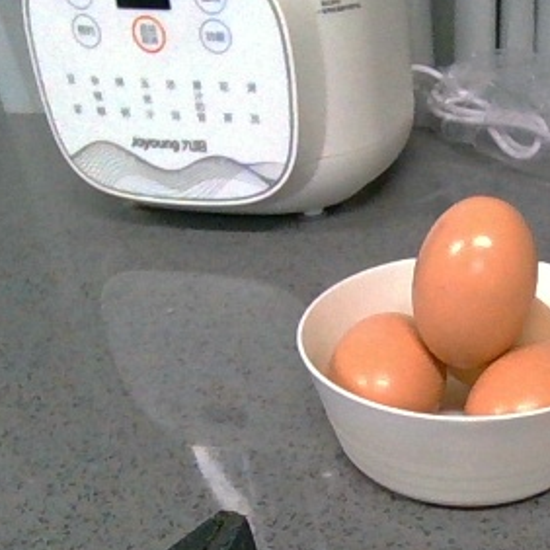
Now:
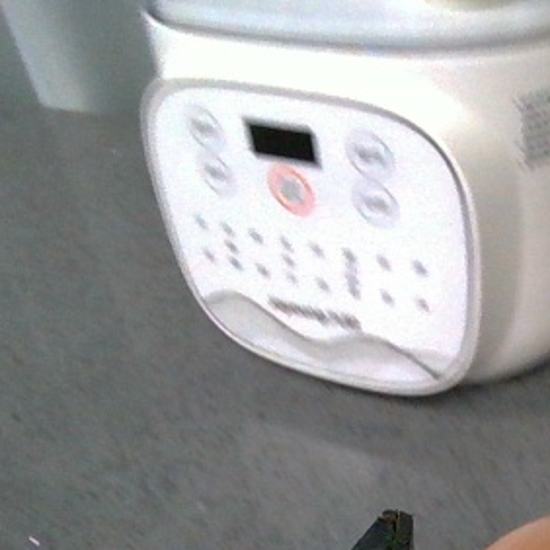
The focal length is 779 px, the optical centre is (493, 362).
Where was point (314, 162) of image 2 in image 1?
[168, 8]
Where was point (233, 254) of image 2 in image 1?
[99, 103]
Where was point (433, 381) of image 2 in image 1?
[267, 188]
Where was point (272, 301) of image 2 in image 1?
[132, 140]
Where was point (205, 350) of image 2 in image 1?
[68, 220]
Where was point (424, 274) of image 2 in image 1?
[255, 91]
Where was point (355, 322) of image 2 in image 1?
[203, 145]
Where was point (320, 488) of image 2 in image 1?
[183, 273]
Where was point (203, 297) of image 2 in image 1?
[71, 153]
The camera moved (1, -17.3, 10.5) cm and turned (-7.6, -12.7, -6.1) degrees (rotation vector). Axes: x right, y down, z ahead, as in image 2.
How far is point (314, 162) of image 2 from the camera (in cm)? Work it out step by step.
Match in image 1: (168, 8)
Lens distortion: small
With the camera's turn undone = (168, 8) rotated by (7.6, 12.7, 6.1) degrees = (385, -123)
Disparity in y = -123 - 162 = -285 px
Pixels from centre = -123 - 362 = -485 px
Depth = (focal length * move down - pixels from centre * move ahead) / disparity = (779 * (-17.3) - (-485) * 10.5) / (-285) = (-13476.7 - (-5092.5)) / (-285) = -8384.2 / (-285) = 29.4 cm
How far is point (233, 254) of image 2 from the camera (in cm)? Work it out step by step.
Match in image 1: (99, 103)
Lens distortion: small
With the camera's turn undone = (99, 103) rotated by (7.6, 12.7, 6.1) degrees = (315, -23)
Disparity in y = -23 - 254 = -277 px
Pixels from centre = -23 - 362 = -385 px
Depth = (focal length * move down - pixels from centre * move ahead) / disparity = (779 * (-17.3) - (-385) * 10.5) / (-277) = (-13476.7 - (-4042.5)) / (-277) = -9434.2 / (-277) = 34.1 cm
